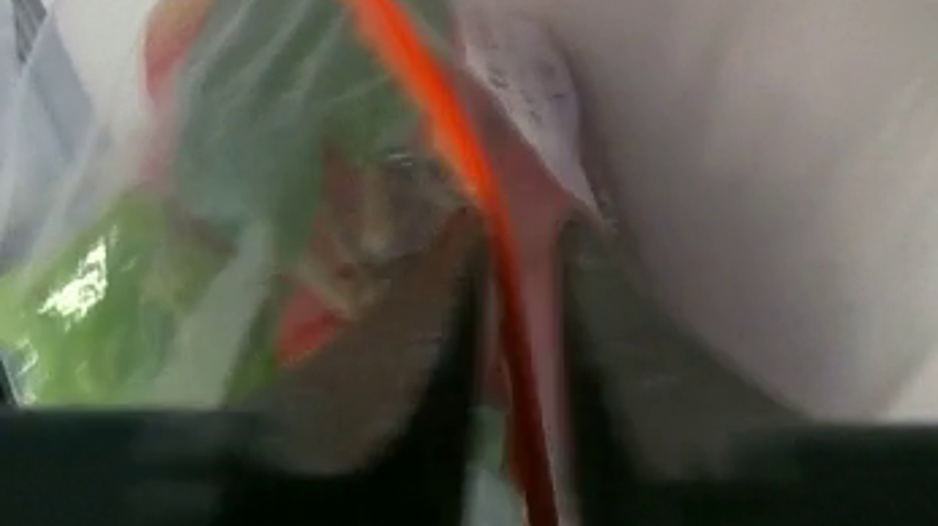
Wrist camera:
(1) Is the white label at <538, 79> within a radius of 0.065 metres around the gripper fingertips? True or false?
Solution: False
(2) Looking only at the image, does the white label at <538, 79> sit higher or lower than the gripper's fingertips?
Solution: Higher
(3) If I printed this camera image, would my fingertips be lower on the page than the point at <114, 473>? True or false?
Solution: False
